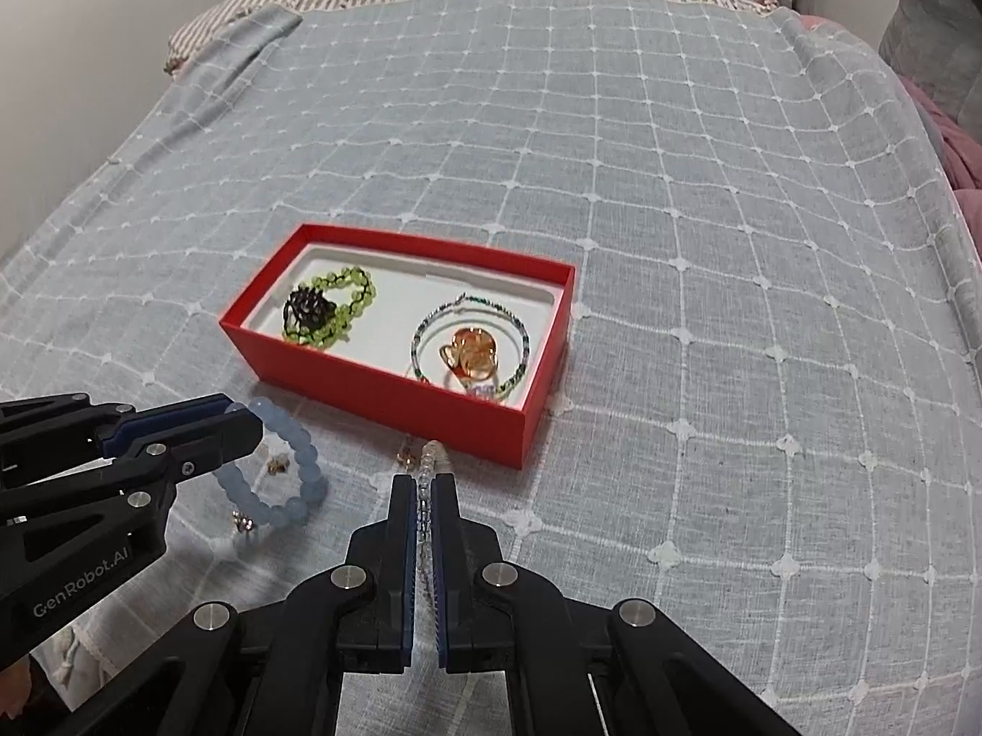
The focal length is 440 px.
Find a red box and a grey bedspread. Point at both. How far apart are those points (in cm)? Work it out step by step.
Red box: at (476, 427), depth ≈ 22.6 cm
Grey bedspread: at (776, 440), depth ≈ 21.8 cm
Difference in the image plane ≈ 20.2 cm
Depth difference = 22.6 - 21.8 = 0.8 cm
Total distance = √(difference in the image plane² + depth difference²) = √(20.2² + 0.8²) = 20.2 cm
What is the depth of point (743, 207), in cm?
35.7
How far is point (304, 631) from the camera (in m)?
0.06
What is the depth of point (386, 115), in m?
0.58
